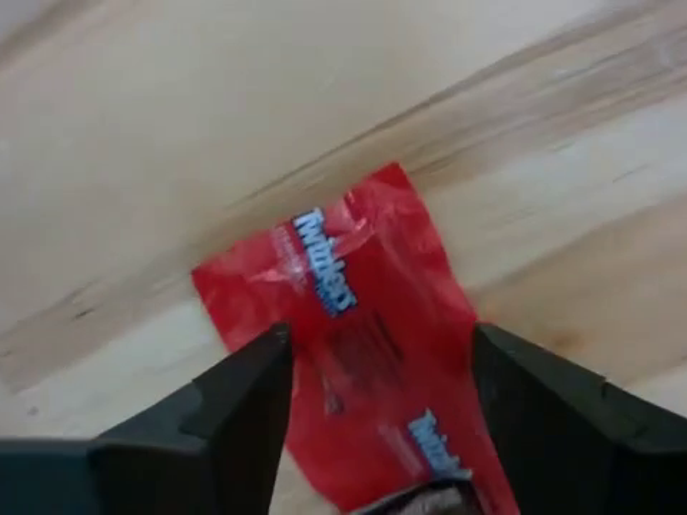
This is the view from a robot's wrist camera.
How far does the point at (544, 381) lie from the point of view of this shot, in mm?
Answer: Roughly 75 mm.
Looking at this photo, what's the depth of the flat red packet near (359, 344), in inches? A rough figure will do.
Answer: It's about 4 in away.
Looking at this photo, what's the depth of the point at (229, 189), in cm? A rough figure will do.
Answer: I'd estimate 11 cm.
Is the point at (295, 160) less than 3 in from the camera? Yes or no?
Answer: No
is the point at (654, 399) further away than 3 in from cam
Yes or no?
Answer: Yes
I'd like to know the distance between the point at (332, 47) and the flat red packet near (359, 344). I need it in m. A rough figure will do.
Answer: ~0.07 m
